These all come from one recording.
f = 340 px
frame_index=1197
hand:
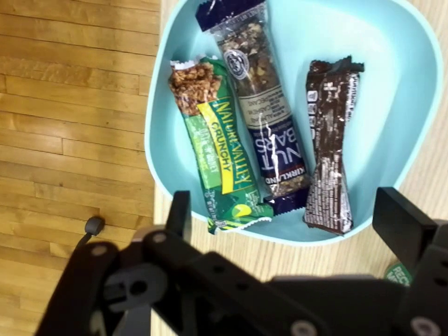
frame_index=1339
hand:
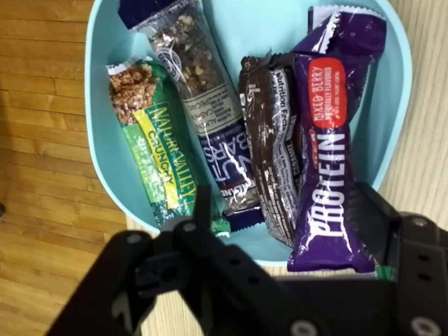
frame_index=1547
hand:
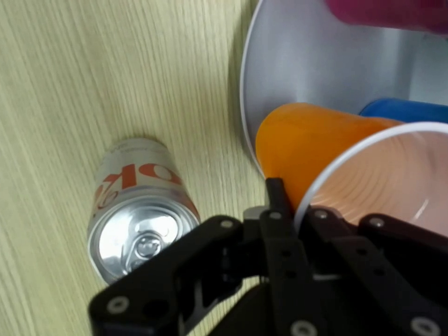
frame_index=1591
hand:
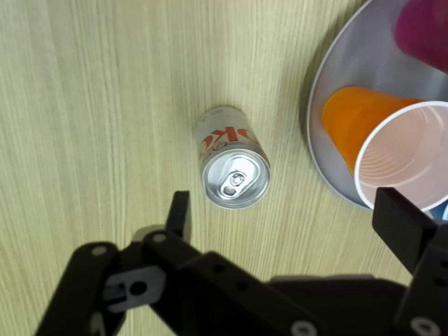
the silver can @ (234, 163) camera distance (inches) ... 10.2
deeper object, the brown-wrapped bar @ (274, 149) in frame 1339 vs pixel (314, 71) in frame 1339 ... brown-wrapped bar @ (274, 149) in frame 1339
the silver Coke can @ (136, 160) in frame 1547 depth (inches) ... 7.8
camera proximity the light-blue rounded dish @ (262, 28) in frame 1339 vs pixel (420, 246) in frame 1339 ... pixel (420, 246) in frame 1339
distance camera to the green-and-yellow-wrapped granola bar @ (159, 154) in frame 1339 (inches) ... 8.3
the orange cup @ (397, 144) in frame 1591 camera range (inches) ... 12.3
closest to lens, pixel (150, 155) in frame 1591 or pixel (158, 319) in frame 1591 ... pixel (150, 155) in frame 1591
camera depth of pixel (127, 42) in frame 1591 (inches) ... 12.3
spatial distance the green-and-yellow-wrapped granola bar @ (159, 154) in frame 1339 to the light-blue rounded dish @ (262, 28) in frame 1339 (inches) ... 3.9
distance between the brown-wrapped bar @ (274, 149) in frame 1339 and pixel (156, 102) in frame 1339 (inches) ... 3.0
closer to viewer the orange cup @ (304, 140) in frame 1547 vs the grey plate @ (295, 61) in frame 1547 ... orange cup
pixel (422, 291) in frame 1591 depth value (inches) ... 3.2
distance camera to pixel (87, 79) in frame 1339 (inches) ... 8.6
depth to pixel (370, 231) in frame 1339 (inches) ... 5.7
